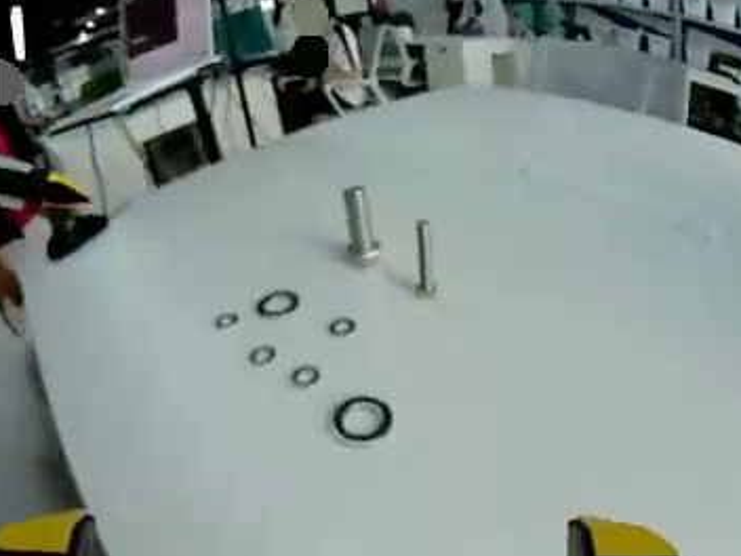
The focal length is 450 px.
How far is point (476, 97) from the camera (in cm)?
81.4
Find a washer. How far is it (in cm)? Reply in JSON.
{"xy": [348, 405], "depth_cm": 25.6}
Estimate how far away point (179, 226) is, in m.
0.54
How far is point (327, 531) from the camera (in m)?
0.20
